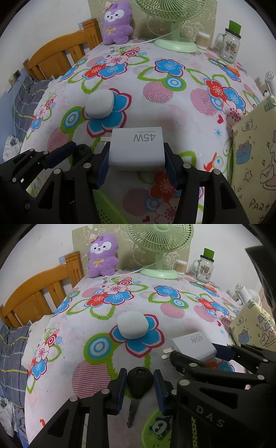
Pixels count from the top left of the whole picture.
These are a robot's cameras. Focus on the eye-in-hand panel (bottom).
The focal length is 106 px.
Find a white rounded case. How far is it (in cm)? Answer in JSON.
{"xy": [132, 327], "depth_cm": 15.2}
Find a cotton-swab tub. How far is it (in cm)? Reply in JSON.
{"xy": [180, 267], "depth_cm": 37.7}
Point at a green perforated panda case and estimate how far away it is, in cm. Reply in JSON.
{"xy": [158, 430], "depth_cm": 8.1}
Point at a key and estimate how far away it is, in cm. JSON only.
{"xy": [139, 383], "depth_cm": 11.3}
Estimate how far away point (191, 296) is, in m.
0.26
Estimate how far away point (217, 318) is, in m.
0.20
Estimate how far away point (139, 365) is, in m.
0.13
